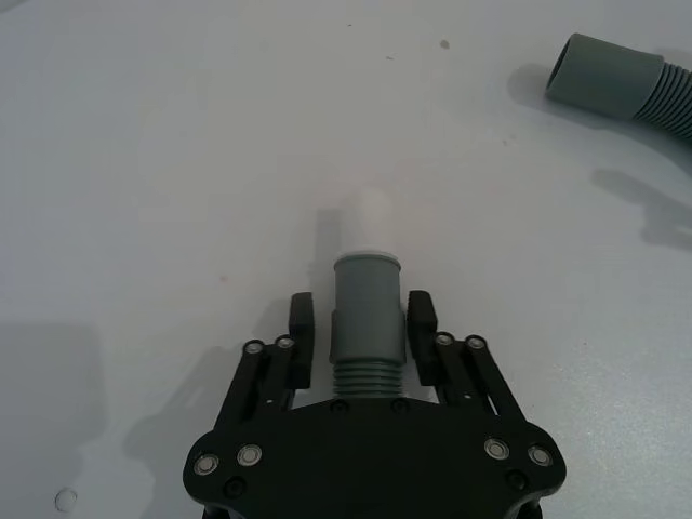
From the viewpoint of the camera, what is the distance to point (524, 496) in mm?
88

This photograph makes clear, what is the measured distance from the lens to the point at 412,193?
18.0 cm

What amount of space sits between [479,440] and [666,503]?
104 millimetres

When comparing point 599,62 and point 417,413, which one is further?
point 599,62

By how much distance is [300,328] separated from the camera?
5.96 inches

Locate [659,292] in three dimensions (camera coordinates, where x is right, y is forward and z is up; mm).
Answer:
(129, 172, -13)

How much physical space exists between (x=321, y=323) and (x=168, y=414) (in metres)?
0.07

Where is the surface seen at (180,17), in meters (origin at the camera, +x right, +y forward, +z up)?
(-0.084, 0.215, 0.124)

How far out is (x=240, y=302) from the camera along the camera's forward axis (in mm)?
173

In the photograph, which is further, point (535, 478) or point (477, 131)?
point (477, 131)

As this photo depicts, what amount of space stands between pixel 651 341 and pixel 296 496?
15.4 centimetres

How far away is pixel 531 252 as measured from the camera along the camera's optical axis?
0.576 feet

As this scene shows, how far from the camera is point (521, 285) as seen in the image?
6.71 inches

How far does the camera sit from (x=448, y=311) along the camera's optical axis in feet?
0.54

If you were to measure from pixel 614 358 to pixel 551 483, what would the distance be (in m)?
0.10

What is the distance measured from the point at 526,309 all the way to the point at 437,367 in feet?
0.17

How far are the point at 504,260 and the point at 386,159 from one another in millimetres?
66

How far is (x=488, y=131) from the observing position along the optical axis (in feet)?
0.63

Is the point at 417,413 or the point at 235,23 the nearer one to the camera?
the point at 417,413

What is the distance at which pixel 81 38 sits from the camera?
213 mm

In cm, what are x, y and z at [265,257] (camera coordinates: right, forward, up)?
(-3.3, 17.8, 0.1)
